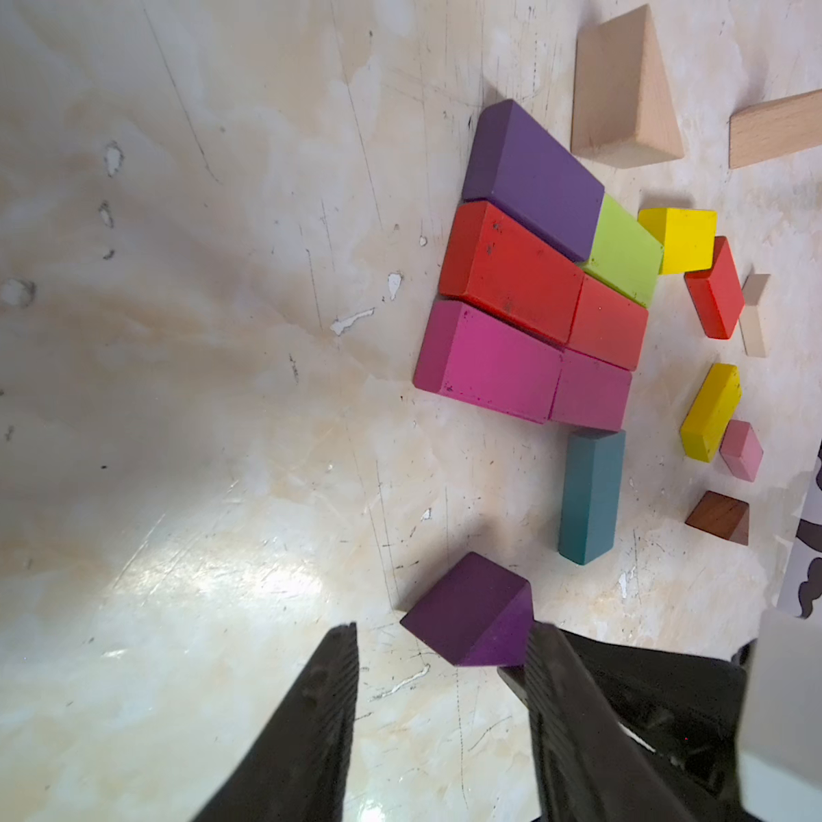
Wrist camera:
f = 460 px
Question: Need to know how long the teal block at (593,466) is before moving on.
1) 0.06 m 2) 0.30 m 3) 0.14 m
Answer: 1

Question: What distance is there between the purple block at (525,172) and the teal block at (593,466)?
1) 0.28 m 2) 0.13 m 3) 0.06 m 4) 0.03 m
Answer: 2

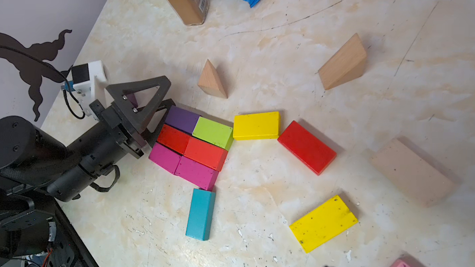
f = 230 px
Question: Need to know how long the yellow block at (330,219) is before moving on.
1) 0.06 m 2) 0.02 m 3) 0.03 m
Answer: 1

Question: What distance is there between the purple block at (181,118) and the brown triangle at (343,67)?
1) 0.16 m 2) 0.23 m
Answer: 2

